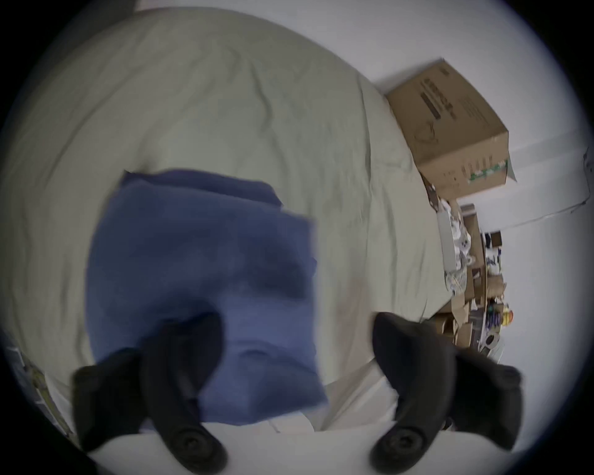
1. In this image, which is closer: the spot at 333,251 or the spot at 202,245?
The spot at 202,245.
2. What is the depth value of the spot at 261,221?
0.168 m.
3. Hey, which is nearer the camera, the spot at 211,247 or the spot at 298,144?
The spot at 211,247.
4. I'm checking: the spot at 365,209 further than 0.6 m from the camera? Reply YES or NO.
NO.
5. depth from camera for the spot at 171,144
0.142 m.
